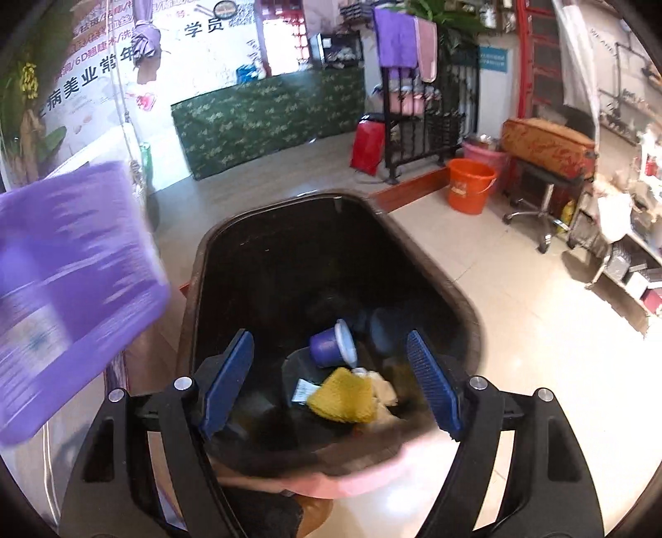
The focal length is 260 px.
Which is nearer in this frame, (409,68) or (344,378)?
(344,378)

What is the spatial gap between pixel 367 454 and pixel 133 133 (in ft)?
6.007

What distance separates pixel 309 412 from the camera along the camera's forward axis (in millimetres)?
363

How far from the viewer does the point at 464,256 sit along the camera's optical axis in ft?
3.332

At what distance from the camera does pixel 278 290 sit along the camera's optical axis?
375mm

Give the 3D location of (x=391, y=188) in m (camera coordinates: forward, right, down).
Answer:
(1.266, 0.306, -0.418)

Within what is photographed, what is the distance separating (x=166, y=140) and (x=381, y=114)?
1.887 metres

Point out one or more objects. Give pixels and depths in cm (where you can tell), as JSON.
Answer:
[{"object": "yellow foam net", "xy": [341, 395]}, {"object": "black bin", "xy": [464, 306], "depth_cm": 15.3}, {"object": "purple cup", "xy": [329, 344], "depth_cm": 40.7}]

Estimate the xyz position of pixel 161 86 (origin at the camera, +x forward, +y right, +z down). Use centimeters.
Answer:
(142.7, -151.8, -161.8)

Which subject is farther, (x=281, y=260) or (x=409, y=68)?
(x=409, y=68)

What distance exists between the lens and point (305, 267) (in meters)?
0.365

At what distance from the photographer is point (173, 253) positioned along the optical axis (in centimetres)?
108.2

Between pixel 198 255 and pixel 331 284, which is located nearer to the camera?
pixel 198 255

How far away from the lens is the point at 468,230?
114.8cm

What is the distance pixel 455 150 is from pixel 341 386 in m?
1.744

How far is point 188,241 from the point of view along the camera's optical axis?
1.140m

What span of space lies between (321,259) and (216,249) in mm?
149

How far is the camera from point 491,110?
1.301 meters
